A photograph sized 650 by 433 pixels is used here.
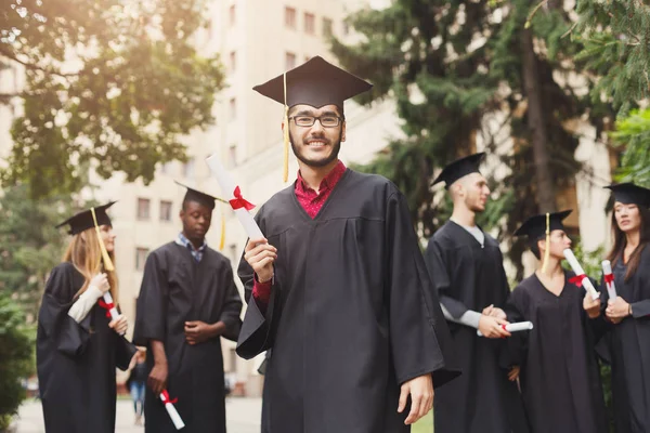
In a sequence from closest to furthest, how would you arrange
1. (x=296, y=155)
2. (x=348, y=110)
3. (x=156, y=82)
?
(x=296, y=155) < (x=156, y=82) < (x=348, y=110)

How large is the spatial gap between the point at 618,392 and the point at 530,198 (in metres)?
8.09

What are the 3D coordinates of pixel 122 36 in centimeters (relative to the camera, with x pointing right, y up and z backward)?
(-315, 281, -1222)

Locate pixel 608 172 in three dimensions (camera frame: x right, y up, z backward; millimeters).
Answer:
(5953, 922, -16453)

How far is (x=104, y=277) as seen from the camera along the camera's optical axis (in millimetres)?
6164

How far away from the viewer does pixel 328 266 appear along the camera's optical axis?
11.1ft

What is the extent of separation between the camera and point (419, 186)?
14.8 meters

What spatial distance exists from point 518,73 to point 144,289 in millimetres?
8893

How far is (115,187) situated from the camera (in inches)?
1813

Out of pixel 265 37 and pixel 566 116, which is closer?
pixel 566 116

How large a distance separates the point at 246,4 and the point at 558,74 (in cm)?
2963

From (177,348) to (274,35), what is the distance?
37.4 m

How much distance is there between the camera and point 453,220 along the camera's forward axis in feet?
20.4

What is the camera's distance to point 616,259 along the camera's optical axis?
6574 millimetres

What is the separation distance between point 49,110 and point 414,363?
11.4 m

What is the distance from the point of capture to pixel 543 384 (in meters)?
6.53

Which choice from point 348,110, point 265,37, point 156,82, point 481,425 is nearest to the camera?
point 481,425

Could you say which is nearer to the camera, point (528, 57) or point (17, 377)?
point (17, 377)

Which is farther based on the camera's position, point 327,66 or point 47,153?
point 47,153

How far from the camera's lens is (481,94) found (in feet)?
43.3

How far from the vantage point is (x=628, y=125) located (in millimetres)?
8141

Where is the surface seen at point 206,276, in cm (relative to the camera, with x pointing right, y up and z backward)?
(-101, -51, -666)

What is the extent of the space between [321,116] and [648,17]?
2380 millimetres
